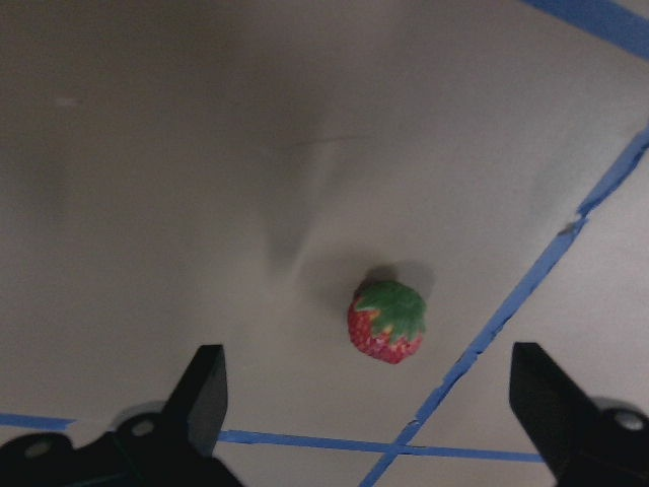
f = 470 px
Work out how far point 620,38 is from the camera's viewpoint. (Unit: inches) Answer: Roughly 5.8in
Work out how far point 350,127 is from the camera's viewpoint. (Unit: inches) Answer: Roughly 6.0in
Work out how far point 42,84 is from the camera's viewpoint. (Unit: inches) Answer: Roughly 5.2in
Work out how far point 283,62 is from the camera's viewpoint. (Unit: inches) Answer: Roughly 5.4in
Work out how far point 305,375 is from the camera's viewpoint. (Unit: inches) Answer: Roughly 9.0in
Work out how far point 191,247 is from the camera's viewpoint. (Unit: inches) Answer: Roughly 6.8in
